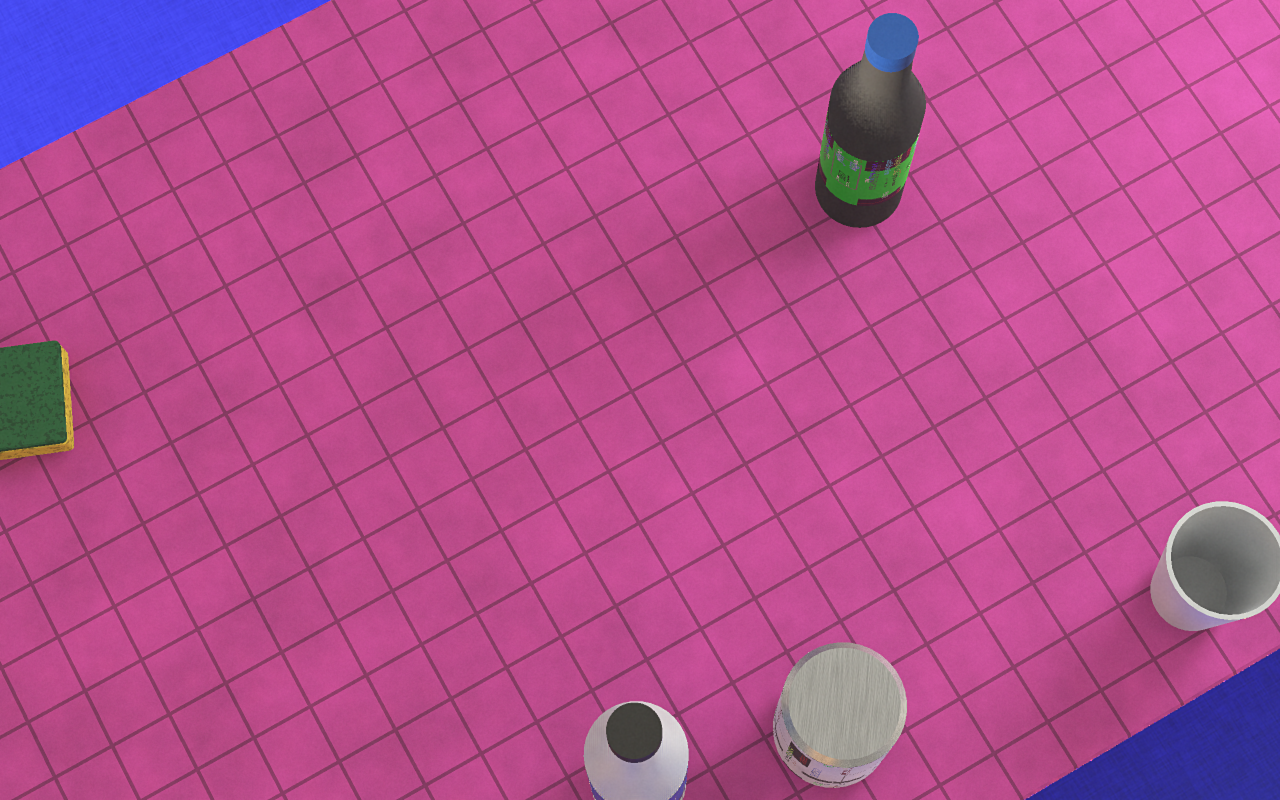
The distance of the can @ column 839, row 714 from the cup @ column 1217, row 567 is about 0.30 metres.
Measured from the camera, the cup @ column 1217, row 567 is 1.41 metres away.
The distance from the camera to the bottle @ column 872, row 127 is 1.34 metres.
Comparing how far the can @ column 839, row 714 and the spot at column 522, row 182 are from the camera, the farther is the spot at column 522, row 182.
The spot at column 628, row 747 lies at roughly 1.15 metres from the camera.
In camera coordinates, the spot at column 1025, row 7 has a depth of 1.53 metres.
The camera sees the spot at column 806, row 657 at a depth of 1.29 metres.
